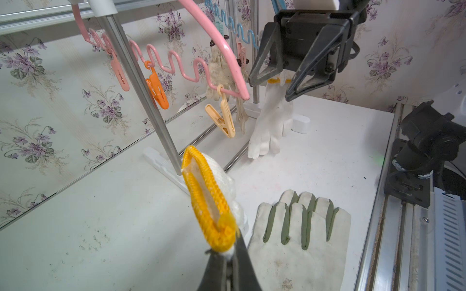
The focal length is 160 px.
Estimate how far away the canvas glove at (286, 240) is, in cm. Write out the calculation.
True size ≈ 17.4 cm
Edges: (252, 236), (346, 249)
Size in the image = √((346 − 252)² + (249 − 236)²) = 95 px
Distance = focal length × true size / size in the image = 160 × 17.4 / 95 = 29.3 cm
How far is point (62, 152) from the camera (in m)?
0.51
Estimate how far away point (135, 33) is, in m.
0.57
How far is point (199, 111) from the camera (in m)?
0.73
